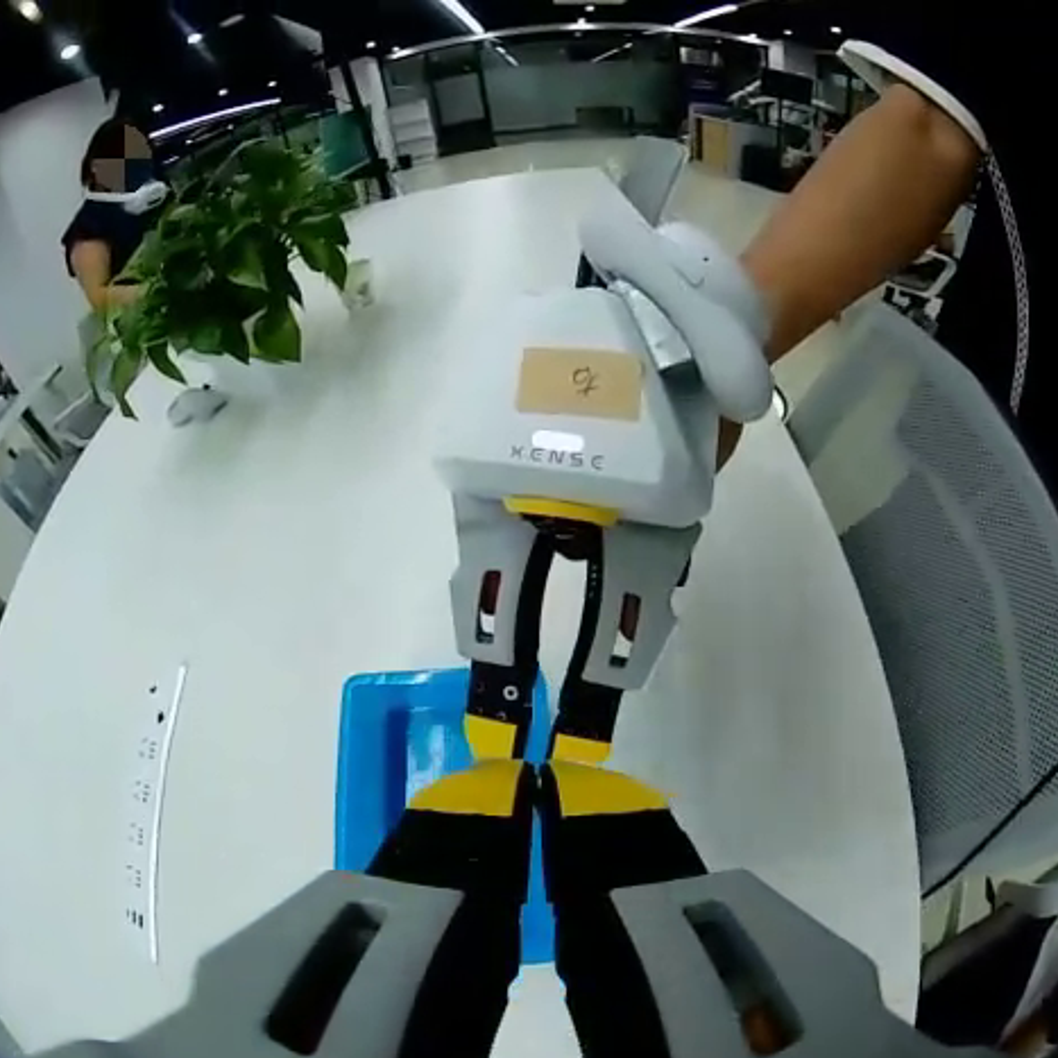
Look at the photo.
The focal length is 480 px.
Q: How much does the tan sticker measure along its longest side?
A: 2.5 centimeters
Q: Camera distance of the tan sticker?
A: 9.6 centimeters
